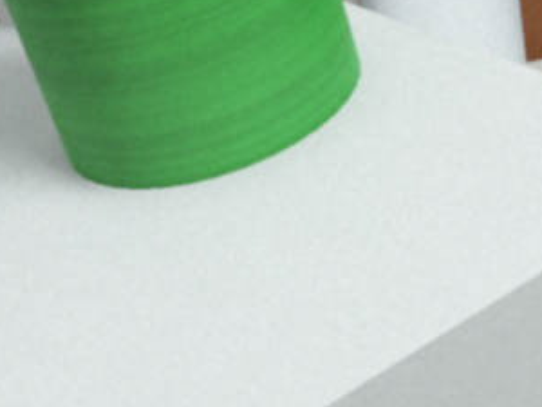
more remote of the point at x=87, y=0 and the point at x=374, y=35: point at x=374, y=35
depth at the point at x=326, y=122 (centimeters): 38.5
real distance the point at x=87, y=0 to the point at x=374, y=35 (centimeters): 10.0
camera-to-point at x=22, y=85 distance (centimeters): 46.4
